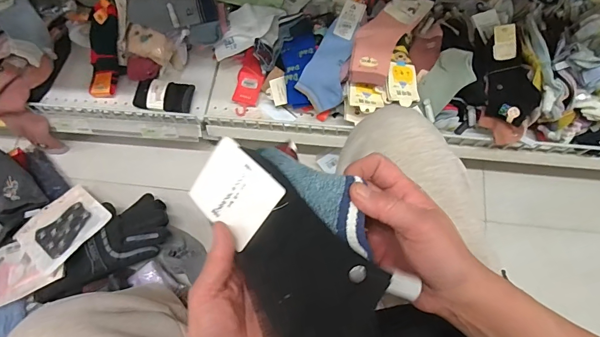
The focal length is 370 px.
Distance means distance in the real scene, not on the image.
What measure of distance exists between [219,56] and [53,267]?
0.556m

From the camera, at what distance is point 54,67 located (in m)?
0.903

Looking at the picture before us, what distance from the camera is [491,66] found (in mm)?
719

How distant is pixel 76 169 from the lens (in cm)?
95.4

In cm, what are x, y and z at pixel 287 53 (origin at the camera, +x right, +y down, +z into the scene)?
(-2.7, -24.7, 80.5)

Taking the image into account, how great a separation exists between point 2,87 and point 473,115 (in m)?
1.002

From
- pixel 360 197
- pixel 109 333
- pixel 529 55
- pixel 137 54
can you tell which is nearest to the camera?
pixel 360 197

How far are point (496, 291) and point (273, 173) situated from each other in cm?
18.4

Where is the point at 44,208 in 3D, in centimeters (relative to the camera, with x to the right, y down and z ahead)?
(-58.7, 9.1, 86.3)

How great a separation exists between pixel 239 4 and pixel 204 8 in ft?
0.376

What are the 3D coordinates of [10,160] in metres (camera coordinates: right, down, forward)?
(-0.674, -0.018, 0.879)

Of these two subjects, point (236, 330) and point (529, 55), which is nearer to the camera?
point (236, 330)

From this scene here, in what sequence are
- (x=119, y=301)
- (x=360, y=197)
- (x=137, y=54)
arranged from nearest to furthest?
1. (x=360, y=197)
2. (x=119, y=301)
3. (x=137, y=54)

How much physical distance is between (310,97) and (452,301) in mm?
560

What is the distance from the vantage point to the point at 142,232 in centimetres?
77.8

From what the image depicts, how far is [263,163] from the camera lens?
0.303 meters

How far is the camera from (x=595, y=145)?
702 millimetres

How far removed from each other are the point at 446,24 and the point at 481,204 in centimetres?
41.0

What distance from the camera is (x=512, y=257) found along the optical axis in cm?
85.6

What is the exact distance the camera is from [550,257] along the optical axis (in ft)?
2.664

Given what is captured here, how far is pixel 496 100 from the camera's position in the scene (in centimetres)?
70.9

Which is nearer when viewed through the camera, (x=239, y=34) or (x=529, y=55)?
(x=529, y=55)

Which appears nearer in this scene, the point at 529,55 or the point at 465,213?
the point at 465,213
